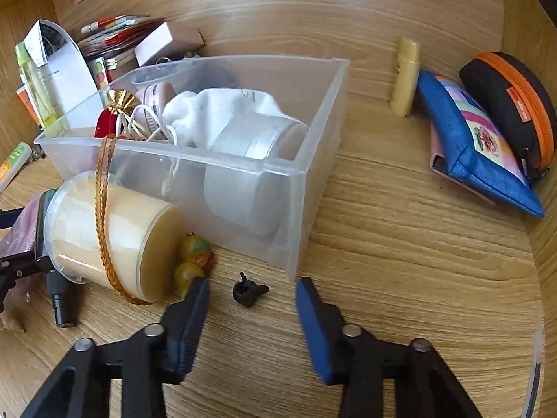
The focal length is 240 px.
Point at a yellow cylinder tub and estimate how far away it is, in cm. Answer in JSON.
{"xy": [113, 238], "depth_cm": 9.5}
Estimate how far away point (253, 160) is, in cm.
7.9
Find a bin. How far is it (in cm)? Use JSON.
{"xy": [294, 215], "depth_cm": 8.7}
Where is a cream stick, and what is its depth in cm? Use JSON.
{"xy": [406, 77], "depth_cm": 19.4}
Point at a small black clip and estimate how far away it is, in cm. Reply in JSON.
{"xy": [249, 289], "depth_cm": 12.0}
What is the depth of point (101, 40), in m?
0.20
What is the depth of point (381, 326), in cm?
10.7
